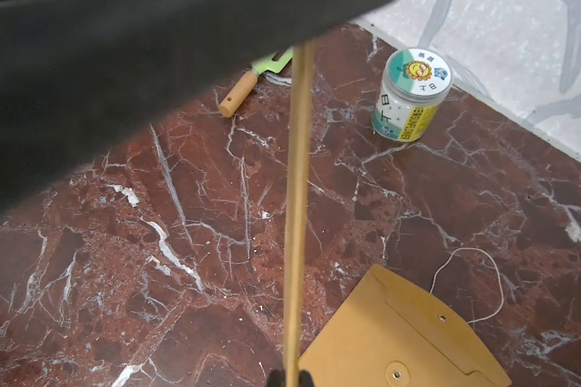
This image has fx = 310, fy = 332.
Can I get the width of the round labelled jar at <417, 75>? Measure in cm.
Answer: approx. 7.4 centimetres
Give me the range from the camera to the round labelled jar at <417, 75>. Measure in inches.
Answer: approx. 15.1 inches
